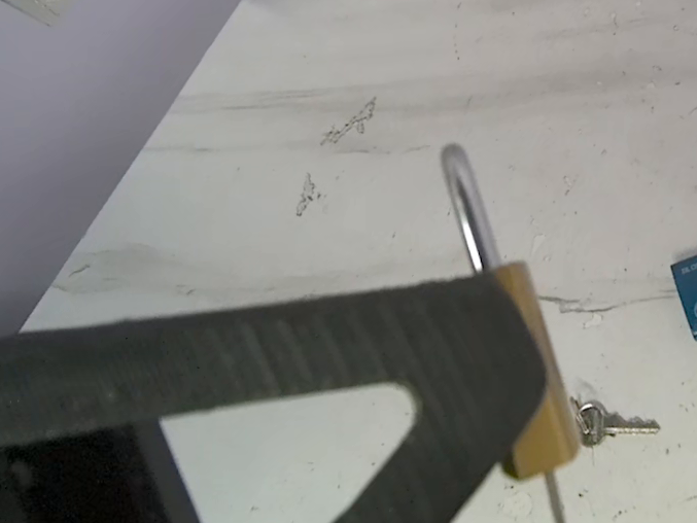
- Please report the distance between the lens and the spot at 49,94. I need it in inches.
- 23.9in
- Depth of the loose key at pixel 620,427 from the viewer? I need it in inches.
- 12.8in
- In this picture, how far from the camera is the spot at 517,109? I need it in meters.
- 0.413m
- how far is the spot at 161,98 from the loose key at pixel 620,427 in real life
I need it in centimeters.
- 46.7cm
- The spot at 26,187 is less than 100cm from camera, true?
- yes
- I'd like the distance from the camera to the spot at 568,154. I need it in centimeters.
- 38.3cm
